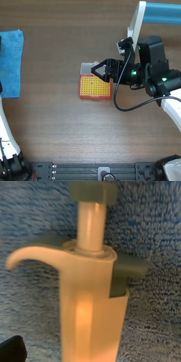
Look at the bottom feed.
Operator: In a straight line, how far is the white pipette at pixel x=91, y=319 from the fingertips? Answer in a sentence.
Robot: Measured at the fingertips, my distance to the white pipette at pixel x=91, y=319 is 0.030 metres.
